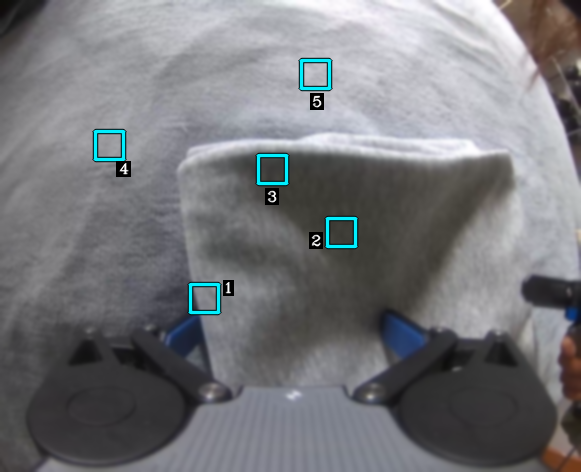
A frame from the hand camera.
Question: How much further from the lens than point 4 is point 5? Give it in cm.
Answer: 3.9

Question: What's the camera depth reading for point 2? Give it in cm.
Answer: 12.2

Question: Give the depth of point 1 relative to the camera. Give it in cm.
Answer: 11.4

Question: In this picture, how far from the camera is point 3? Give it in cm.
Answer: 10.5

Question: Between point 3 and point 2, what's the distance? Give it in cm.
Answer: 4.2

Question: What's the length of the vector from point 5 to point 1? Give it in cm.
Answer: 17.7

